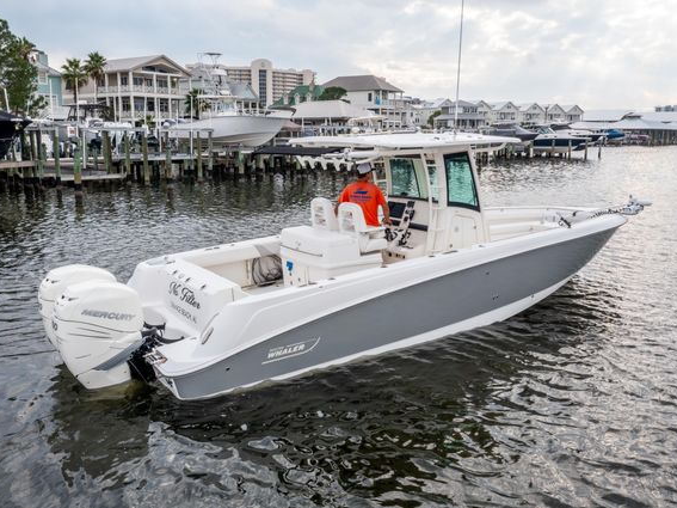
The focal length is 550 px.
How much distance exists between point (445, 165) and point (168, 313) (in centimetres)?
429

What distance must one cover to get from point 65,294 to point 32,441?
1480 mm

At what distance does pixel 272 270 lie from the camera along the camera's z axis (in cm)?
821

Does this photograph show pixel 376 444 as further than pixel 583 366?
No

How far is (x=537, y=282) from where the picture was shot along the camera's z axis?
8570 mm

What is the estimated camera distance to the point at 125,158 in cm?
2715

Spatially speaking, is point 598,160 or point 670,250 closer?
point 670,250

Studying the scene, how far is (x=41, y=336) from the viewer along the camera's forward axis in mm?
8044

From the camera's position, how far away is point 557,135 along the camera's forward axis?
6014 centimetres

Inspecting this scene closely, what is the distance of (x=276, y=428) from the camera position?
18.6ft

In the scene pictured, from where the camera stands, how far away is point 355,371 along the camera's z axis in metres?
6.78

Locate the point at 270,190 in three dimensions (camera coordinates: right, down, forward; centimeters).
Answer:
(-334, -310, 2709)

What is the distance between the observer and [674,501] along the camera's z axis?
4.80 metres

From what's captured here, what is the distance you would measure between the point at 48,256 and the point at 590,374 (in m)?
11.6

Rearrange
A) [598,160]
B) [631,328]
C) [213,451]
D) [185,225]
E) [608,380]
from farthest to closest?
[598,160], [185,225], [631,328], [608,380], [213,451]

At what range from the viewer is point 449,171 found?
796 cm

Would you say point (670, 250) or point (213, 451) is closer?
point (213, 451)

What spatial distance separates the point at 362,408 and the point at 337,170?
3054 cm

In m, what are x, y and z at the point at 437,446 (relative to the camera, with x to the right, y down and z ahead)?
(0.99, 1.91, 5.51)

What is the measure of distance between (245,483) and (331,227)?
355 centimetres

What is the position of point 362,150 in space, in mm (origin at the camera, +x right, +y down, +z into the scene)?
(357, -1554, 8277)

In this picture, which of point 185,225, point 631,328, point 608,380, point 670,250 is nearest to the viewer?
point 608,380

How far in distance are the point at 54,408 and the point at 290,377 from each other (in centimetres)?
258
